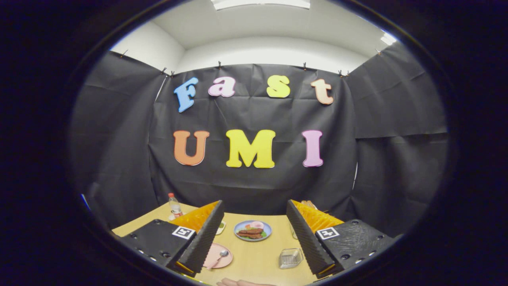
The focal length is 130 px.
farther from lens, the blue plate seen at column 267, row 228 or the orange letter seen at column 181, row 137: the orange letter
